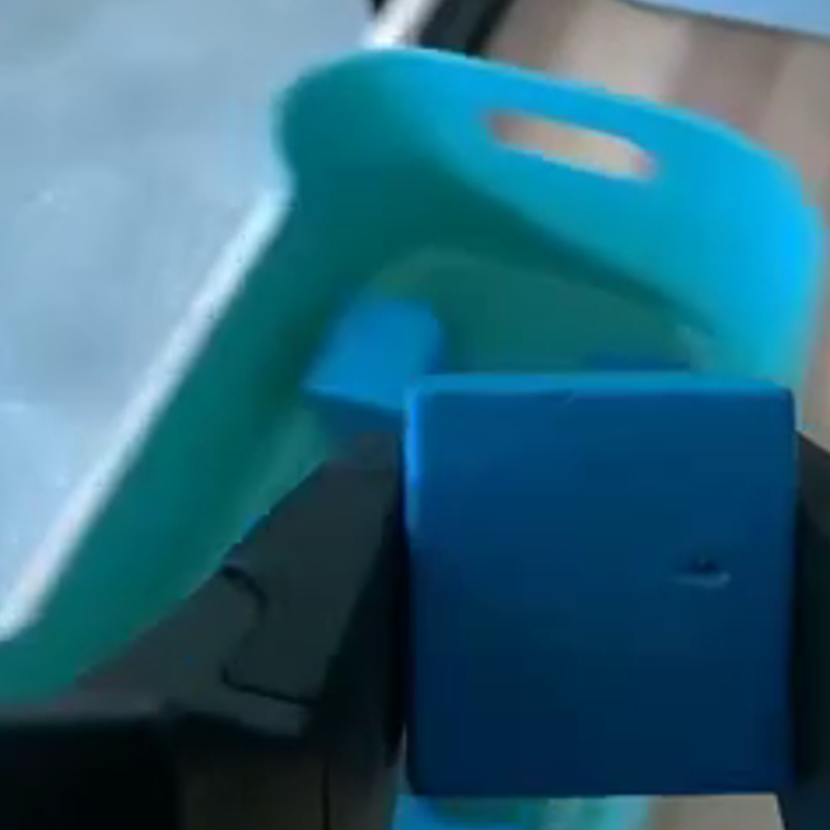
Compare the depth of the teal bin and the blue block located at [600, 492]; which is closer to the camera?
Answer: The blue block.
width of the blue block located at [600, 492]?
Answer: ~2.8 cm.
how far the blue block located at [600, 492] from the teal bin located at [572, 260]
Answer: ~24.1 cm.
